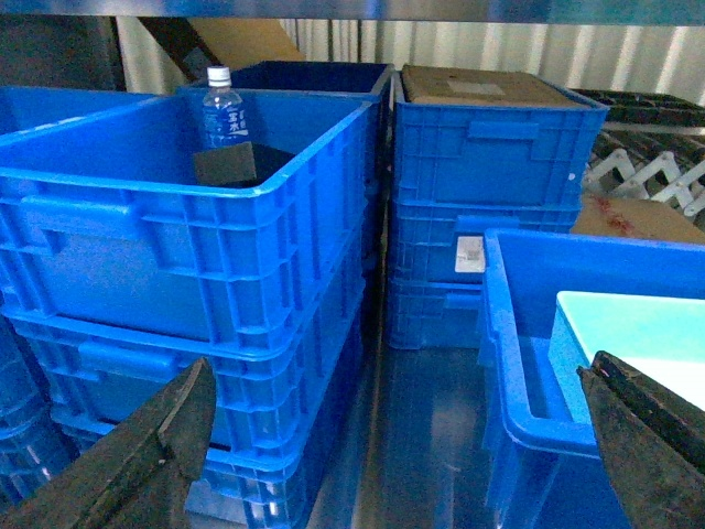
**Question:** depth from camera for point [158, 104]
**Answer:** About 63.4 centimetres

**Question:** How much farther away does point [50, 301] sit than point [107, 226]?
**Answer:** About 8.4 centimetres

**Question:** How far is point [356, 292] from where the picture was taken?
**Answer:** About 76.4 centimetres

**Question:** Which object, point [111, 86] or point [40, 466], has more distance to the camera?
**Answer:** Point [111, 86]

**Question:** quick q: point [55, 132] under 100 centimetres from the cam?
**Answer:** Yes

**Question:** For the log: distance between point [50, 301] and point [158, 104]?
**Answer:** About 33.0 centimetres

